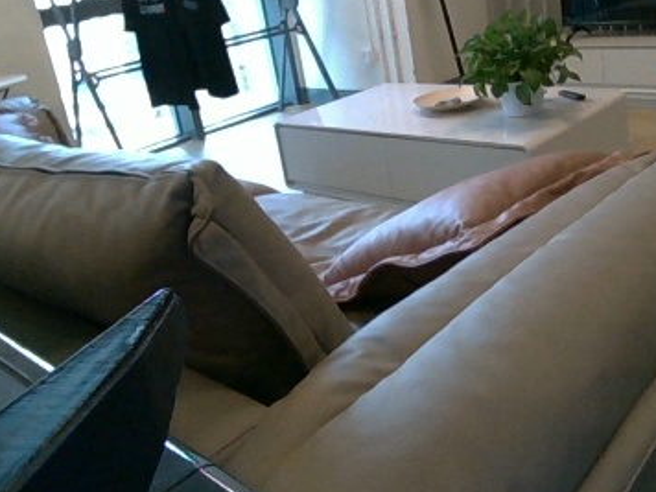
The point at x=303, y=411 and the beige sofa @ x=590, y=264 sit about 32.6 cm from each other.
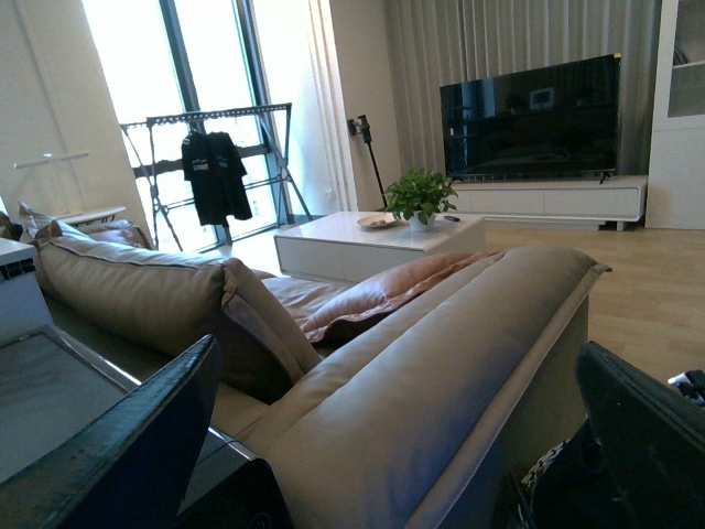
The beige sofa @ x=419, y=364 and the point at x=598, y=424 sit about 54.9 cm from each other.
